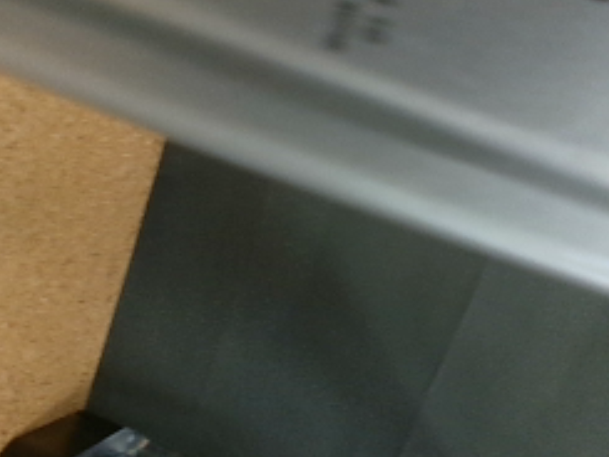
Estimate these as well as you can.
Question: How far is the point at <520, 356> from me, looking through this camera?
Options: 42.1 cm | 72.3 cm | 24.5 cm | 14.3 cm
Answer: 42.1 cm

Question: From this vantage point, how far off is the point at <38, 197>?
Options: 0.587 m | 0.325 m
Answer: 0.325 m

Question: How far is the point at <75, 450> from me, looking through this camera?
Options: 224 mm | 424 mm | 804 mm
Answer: 424 mm

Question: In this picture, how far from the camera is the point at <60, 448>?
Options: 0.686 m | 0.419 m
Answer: 0.419 m

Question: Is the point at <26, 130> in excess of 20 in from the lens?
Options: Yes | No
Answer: No

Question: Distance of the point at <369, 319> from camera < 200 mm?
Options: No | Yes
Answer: No

